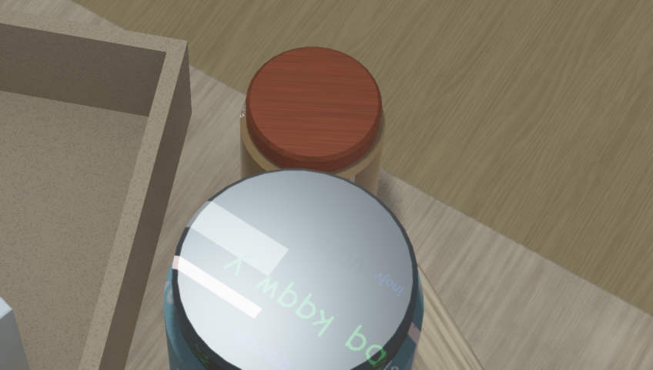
> how far is the spot at pixel (125,23) from the spot at pixel (20,257) in real life
891 mm
> camera to the spot at pixel (95,336) distance pls
831 mm
> What distance separates the spot at pixel (19,55) from the camera?
948 mm
> Could you tell me how far apart the spot at pixel (19,55) and the spot at pixel (423,244) really are?
254 mm
> Distance from the spot at pixel (95,336) to the spot at pixel (41,52)?
191 mm
> Is the spot at pixel (41,52) less than 2000 mm from the camera? (Y/N)
Y
> Report the depth value at the spot at pixel (125,23).
1796 mm
